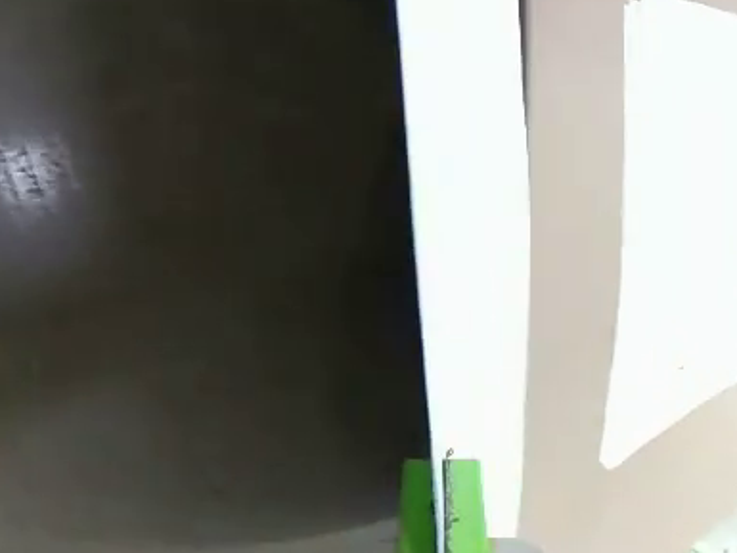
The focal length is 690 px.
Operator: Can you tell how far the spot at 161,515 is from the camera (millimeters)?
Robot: 240 mm
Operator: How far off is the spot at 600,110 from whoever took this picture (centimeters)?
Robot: 34.4 cm
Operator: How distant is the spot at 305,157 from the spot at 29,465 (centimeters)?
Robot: 14.4 cm
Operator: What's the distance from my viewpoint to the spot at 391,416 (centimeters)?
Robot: 29.6 cm
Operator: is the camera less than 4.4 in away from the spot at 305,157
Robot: nope
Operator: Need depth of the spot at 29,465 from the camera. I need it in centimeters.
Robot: 20.6 cm
